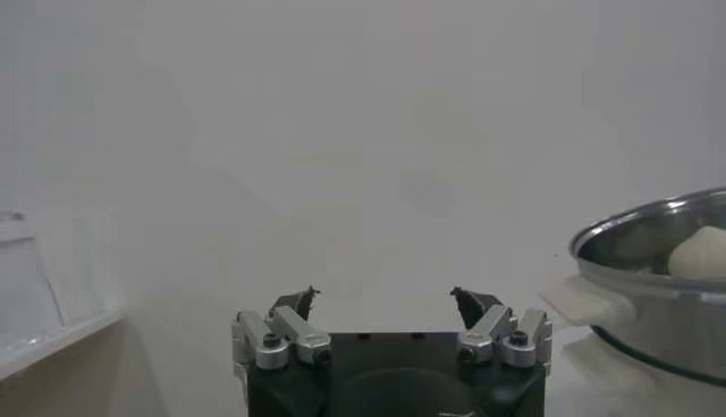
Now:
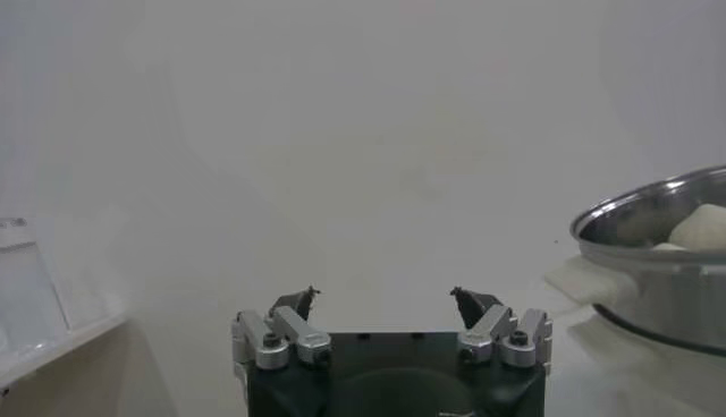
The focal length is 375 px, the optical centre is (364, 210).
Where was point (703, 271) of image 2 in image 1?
[702, 298]
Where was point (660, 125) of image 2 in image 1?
[663, 142]
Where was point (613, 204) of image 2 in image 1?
[612, 222]
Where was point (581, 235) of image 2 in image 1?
[580, 253]
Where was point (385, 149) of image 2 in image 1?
[387, 156]
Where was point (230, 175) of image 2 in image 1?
[231, 176]
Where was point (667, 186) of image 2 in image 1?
[668, 205]
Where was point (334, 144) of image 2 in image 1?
[336, 149]
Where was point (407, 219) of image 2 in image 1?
[407, 227]
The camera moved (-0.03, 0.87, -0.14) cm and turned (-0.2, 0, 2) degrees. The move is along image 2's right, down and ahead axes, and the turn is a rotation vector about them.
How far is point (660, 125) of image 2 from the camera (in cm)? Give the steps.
Match in image 1: (663, 142)
Lens distortion: small
With the camera's turn undone = (663, 142) rotated by (0.2, 0, -2) degrees = (661, 130)
Parallax in y = 130 − 125 = 5 px, too small to triangulate
Estimated depth ≈ 62.7 cm
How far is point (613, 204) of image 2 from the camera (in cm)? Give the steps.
Match in image 1: (612, 222)
Lens distortion: small
With the camera's turn undone = (612, 222) rotated by (0.2, 0, -2) degrees = (612, 212)
Parallax in y = 212 − 204 = 8 px, too small to triangulate
Estimated depth ≈ 41.9 cm
